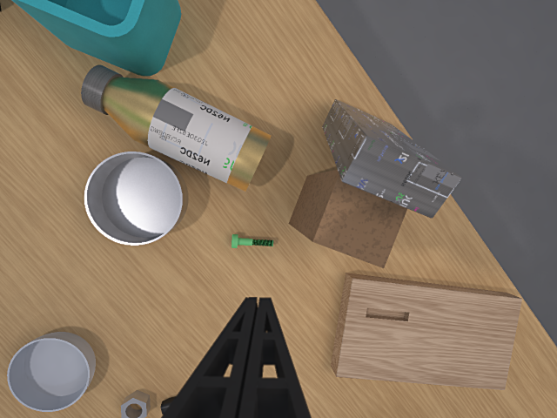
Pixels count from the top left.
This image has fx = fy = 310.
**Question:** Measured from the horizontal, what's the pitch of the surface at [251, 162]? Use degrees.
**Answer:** roughly 8 degrees

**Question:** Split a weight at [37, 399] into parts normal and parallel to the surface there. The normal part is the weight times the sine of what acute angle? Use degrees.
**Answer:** roughly 8 degrees

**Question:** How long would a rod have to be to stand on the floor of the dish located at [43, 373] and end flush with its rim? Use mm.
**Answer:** roughly 14 millimetres

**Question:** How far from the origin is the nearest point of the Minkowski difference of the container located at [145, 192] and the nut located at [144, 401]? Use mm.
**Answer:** roughly 126 millimetres

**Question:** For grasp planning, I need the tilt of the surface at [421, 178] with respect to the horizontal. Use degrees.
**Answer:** roughly 25 degrees

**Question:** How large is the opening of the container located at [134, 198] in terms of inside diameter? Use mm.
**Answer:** roughly 63 millimetres

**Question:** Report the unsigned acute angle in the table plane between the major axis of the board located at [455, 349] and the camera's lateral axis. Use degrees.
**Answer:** roughly 9 degrees

